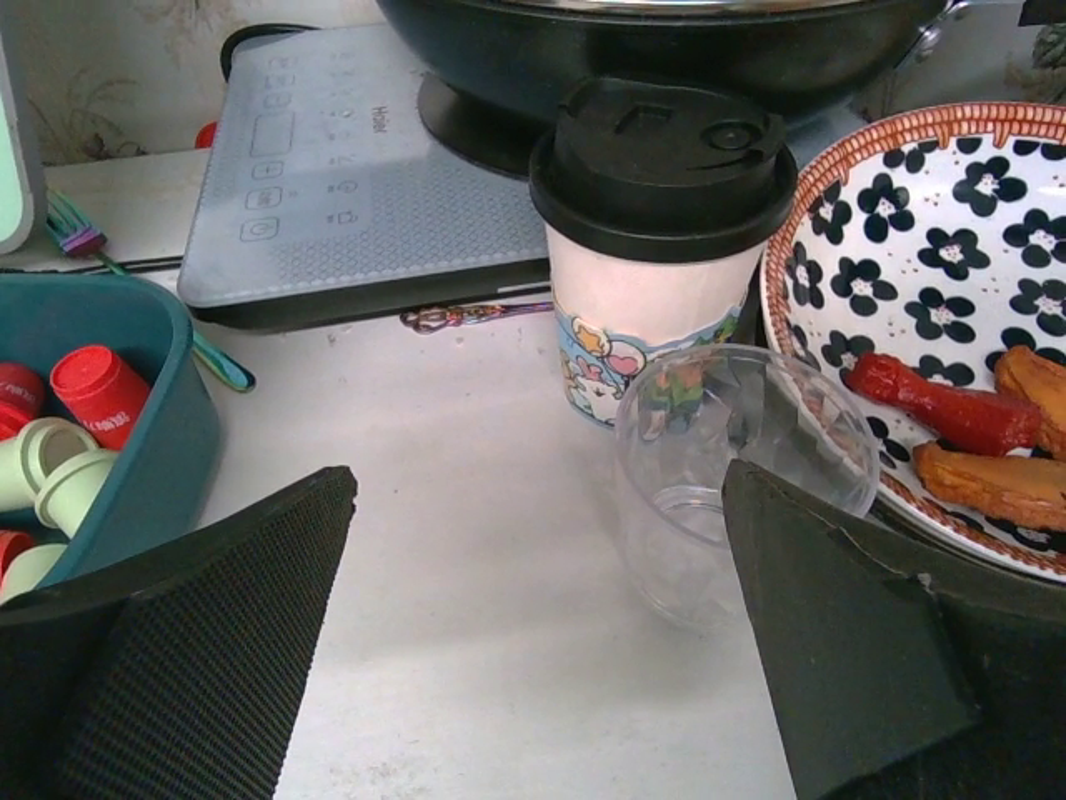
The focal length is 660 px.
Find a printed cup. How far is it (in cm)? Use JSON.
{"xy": [663, 184], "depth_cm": 18.9}
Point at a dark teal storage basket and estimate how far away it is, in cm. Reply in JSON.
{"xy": [54, 315], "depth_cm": 26.9}
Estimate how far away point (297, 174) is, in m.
0.335
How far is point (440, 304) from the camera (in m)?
0.339
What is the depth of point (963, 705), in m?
0.065
